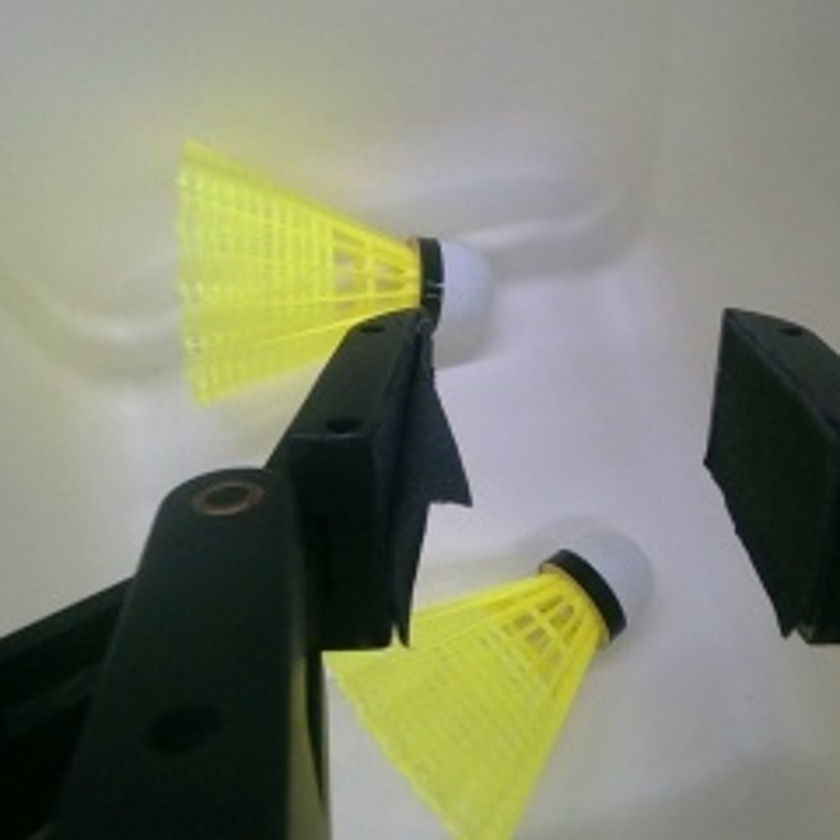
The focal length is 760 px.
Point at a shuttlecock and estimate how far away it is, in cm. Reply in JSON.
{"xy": [295, 271], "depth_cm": 18.1}
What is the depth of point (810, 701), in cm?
21.3
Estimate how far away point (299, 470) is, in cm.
7.8
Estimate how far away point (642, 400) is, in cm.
22.8
